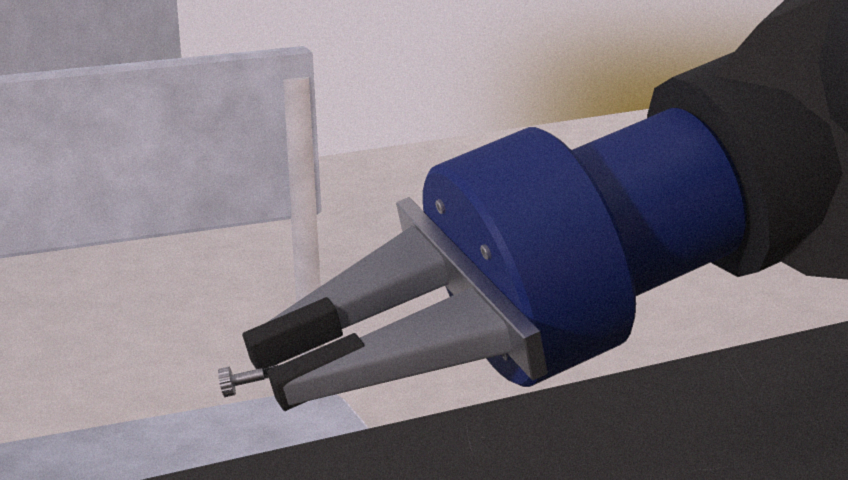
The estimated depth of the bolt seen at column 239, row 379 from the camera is 0.498 m.
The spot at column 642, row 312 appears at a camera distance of 3.273 m.
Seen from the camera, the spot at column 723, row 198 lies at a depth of 0.518 m.
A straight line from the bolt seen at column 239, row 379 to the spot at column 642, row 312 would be 2.827 m long.
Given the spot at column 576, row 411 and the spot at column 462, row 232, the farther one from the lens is the spot at column 576, row 411.
